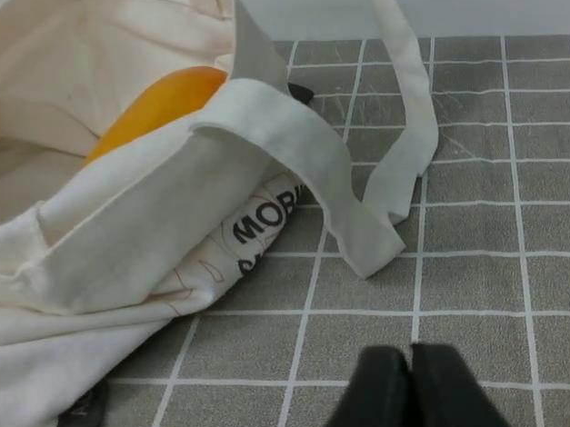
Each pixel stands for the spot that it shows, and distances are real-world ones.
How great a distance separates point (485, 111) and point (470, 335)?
0.190 meters

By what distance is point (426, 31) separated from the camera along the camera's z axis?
583 millimetres

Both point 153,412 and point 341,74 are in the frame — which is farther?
point 341,74

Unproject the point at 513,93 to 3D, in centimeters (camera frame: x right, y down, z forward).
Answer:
(14.3, -7.6, 50.4)

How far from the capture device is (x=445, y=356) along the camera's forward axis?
109 millimetres

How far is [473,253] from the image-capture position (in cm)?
38.7

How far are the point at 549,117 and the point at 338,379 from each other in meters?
0.230

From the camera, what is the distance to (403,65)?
1.584 ft

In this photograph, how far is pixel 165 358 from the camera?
36.2cm

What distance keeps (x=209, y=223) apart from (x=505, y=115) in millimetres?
212

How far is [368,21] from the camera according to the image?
23.06 inches

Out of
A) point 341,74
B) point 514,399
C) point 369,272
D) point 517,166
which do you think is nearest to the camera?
point 514,399

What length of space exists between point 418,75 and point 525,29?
136 mm

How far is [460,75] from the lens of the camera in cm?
53.2

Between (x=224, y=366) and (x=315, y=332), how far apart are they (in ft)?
0.134

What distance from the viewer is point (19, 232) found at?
0.322 metres

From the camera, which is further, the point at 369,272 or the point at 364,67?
the point at 364,67

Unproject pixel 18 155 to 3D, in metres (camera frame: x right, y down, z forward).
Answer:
(-0.147, -0.032, 0.480)

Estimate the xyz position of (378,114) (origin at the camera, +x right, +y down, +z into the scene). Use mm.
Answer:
(57, -61, 504)

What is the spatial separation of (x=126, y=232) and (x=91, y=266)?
18 millimetres

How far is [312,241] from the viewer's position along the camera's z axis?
0.412 meters

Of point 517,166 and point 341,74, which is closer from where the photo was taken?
point 517,166

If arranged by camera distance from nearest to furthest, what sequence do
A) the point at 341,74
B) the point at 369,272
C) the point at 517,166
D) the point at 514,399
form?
the point at 514,399, the point at 369,272, the point at 517,166, the point at 341,74
